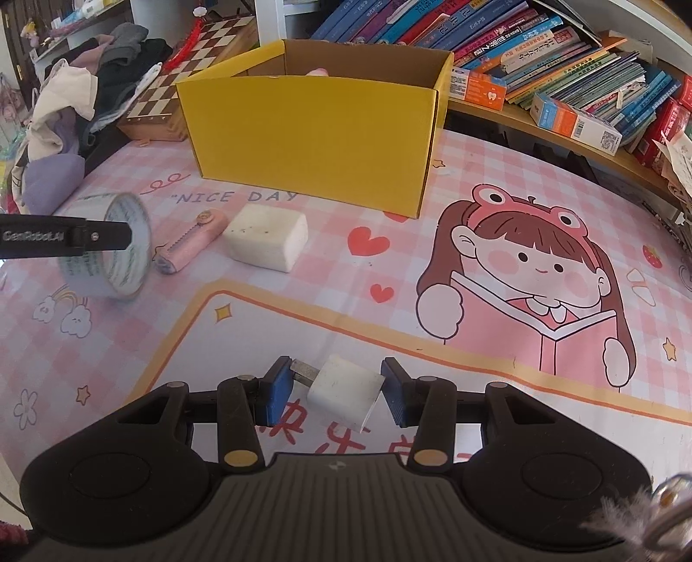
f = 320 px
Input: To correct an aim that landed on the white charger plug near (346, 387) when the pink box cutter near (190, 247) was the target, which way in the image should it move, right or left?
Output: left
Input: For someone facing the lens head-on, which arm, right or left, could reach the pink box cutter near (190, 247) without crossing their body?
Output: right
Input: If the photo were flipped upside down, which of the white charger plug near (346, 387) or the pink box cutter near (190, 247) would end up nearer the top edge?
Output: the white charger plug
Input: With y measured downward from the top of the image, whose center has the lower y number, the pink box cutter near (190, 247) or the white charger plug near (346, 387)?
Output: the pink box cutter
